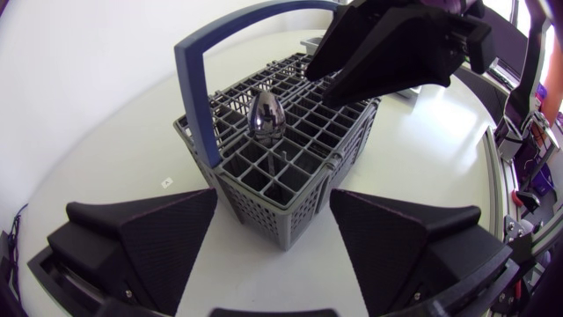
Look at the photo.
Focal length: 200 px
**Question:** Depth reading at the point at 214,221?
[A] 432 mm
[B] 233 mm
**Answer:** B

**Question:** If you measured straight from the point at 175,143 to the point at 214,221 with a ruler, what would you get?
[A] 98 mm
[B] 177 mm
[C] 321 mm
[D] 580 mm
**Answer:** B

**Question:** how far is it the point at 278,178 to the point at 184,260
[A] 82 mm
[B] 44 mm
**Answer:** A

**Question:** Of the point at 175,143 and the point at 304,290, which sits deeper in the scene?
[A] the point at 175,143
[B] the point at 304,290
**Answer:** A

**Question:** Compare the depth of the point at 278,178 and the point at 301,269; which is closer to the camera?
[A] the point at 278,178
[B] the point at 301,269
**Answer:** A

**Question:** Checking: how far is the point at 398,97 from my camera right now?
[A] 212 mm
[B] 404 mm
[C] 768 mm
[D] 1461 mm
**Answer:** B

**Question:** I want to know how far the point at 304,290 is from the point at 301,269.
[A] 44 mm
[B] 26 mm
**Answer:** B

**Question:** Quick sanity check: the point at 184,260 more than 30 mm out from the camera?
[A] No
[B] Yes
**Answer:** B

